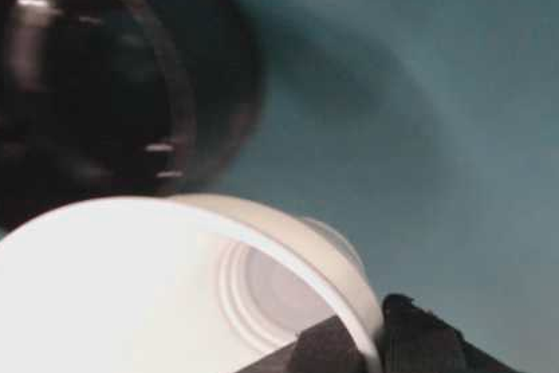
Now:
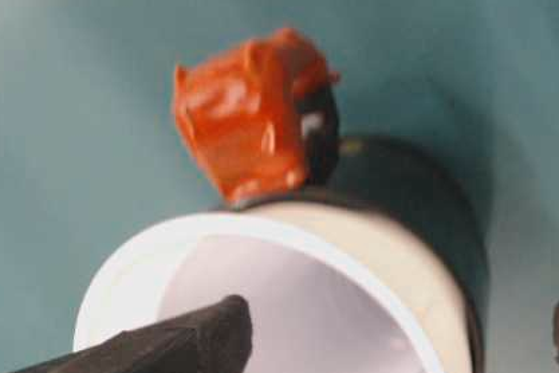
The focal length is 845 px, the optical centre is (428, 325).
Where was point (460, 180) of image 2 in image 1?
[252, 37]
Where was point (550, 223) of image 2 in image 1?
[336, 68]
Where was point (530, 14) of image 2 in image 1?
out of view
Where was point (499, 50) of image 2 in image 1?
out of view
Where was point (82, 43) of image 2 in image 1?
out of view
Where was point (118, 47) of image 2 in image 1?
out of view
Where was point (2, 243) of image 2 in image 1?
out of view
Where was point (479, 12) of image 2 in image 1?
out of view
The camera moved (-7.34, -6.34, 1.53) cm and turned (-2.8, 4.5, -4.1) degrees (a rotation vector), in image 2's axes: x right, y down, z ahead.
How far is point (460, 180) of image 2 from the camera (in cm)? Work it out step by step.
In image 1: (252, 37)
Lens distortion: small
Without the rotation = (252, 37) rotated by (2.8, -4.5, 4.1) degrees = (201, -31)
Disparity in x = 201 - 460 = -259 px
Pixels from centre = 201 - 428 = -227 px
Depth = (focal length × move right - pixels from centre × move ahead) / disparity = (845 × (-7.34) - (-227) × 1.53) / (-259) = (-6202.3 - (-347.31)) / (-259) = -5854.99 / (-259) = 22.6 cm
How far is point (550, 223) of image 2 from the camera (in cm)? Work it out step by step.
In image 1: (336, 68)
Lens distortion: small
Without the rotation = (336, 68) rotated by (2.8, -4.5, 4.1) degrees = (287, 11)
Disparity in x = 287 - 550 = -263 px
Pixels from centre = 287 - 428 = -141 px
Depth = (focal length × move right - pixels from centre × move ahead) / disparity = (845 × (-7.34) - (-141) × 1.53) / (-263) = (-6202.3 - (-215.73)) / (-263) = -5986.57 / (-263) = 22.8 cm
